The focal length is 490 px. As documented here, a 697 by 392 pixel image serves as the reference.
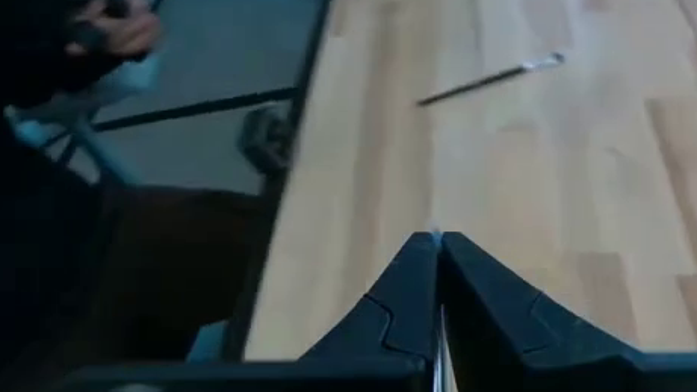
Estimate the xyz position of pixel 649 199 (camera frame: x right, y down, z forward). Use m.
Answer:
(0.215, 0.002, 0.331)

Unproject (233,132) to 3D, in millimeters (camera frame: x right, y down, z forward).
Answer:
(-425, -241, 1900)

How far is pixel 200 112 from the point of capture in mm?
2057

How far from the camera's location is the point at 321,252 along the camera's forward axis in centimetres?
41.3

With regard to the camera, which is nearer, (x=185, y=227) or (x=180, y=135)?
(x=185, y=227)

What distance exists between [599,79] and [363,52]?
0.825ft

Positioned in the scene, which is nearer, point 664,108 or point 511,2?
point 664,108

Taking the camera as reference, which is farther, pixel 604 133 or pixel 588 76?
pixel 588 76

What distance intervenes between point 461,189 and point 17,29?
1.590 ft

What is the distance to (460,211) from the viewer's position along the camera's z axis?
38.5 centimetres

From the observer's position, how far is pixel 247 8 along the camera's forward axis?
244.0 centimetres

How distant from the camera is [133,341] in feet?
2.202

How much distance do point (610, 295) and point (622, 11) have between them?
0.956 feet

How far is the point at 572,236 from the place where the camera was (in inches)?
13.30

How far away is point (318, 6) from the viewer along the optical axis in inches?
24.77

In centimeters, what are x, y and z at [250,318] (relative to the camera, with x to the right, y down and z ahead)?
(-7.6, 9.6, 40.2)

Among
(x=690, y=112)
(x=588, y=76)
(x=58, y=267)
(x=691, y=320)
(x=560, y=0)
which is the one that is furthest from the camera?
(x=58, y=267)

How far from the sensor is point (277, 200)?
462 mm

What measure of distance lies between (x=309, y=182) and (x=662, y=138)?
29.8 centimetres

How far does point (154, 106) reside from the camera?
7.248 ft

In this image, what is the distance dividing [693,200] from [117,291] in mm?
664

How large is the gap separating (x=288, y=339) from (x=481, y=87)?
279 mm

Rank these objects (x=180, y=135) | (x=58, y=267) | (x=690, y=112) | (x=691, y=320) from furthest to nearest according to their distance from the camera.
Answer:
(x=180, y=135) → (x=58, y=267) → (x=690, y=112) → (x=691, y=320)
